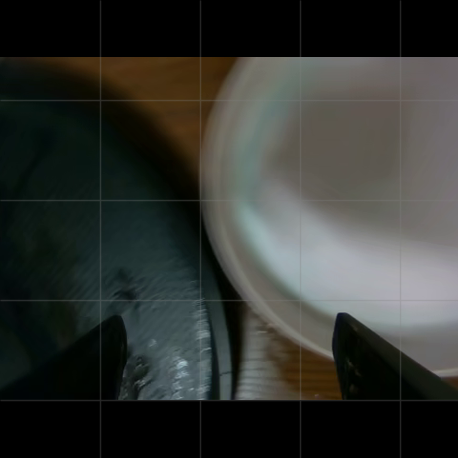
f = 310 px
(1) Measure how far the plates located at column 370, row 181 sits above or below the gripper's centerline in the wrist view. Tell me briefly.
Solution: Move 2.6 centimeters up.
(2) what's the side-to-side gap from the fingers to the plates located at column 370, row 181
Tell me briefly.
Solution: Something like 7.7 centimeters right.
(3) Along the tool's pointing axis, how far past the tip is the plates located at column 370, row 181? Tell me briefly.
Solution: 8.7 centimeters or so.
